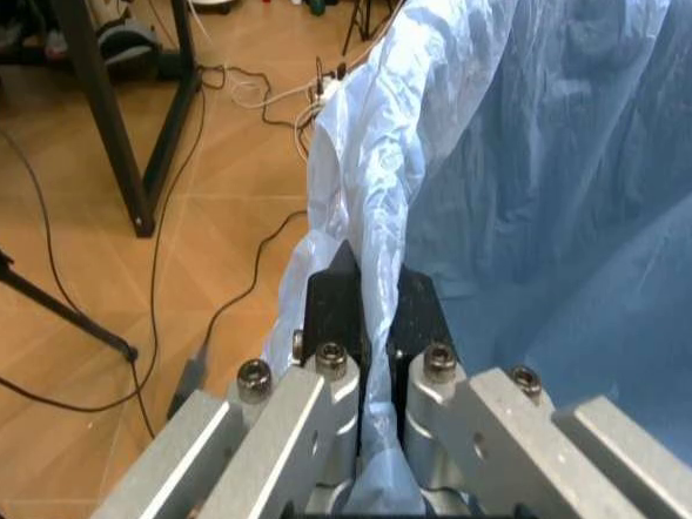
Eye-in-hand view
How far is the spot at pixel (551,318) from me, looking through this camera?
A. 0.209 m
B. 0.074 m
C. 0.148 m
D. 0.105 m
A
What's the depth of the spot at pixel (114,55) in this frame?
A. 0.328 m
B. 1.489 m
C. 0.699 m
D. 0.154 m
B
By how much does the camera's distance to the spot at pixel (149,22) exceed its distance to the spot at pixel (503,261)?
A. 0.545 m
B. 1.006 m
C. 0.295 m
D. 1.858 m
D
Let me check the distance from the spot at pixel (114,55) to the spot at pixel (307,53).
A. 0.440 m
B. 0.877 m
B
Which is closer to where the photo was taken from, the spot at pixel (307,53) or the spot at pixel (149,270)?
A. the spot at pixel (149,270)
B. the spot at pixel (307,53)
A
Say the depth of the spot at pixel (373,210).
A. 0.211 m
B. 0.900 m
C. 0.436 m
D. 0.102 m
D
